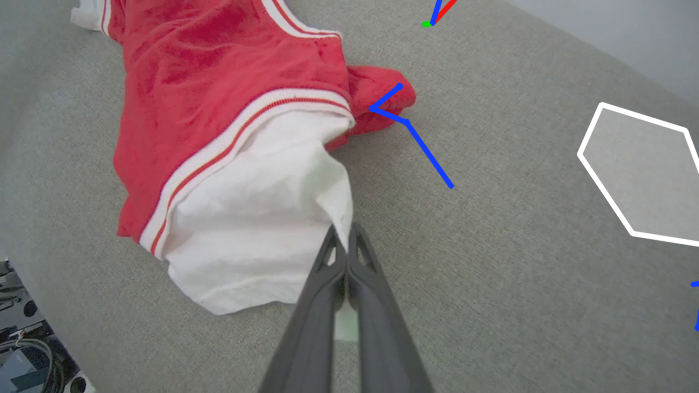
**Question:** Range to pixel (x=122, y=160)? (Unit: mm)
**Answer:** 178 mm

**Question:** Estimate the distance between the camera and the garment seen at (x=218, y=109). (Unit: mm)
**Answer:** 155 mm

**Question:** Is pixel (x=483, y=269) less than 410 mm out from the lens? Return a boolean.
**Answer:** true

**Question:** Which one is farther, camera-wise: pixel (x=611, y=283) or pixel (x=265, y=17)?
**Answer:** pixel (x=265, y=17)

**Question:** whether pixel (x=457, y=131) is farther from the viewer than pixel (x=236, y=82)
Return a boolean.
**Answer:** true

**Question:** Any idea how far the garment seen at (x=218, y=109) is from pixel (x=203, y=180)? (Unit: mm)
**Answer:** 44 mm

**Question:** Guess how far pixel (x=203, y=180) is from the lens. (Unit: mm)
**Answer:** 145 mm

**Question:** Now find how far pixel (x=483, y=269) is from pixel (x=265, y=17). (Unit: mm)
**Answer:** 240 mm

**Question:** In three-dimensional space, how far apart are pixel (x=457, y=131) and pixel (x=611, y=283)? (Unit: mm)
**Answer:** 138 mm

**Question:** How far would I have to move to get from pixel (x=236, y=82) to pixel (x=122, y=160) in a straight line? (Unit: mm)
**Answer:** 96 mm

